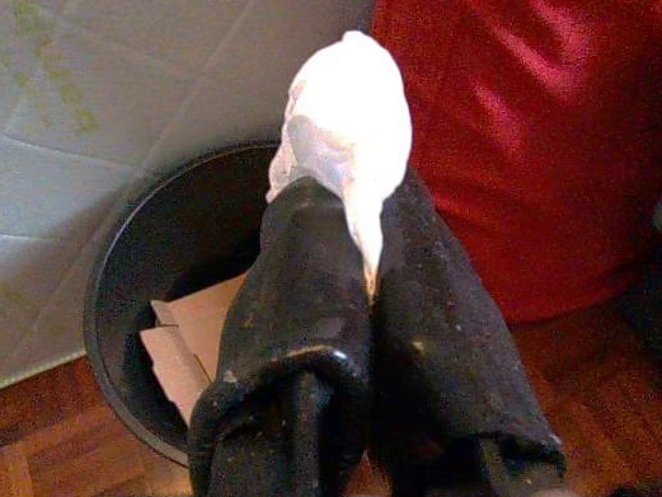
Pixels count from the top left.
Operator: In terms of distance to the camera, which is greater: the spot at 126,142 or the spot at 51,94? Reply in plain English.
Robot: Of the two, the spot at 126,142 and the spot at 51,94, the farther is the spot at 126,142.
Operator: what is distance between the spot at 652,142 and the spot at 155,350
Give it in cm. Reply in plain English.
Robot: Between the spot at 652,142 and the spot at 155,350, the distance is 45.8 cm.
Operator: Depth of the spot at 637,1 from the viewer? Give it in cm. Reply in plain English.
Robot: Seen from the camera, the spot at 637,1 lies at a depth of 30.0 cm.
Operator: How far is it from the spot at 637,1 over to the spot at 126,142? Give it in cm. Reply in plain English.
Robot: The segment joining the spot at 637,1 and the spot at 126,142 has a length of 36.4 cm.
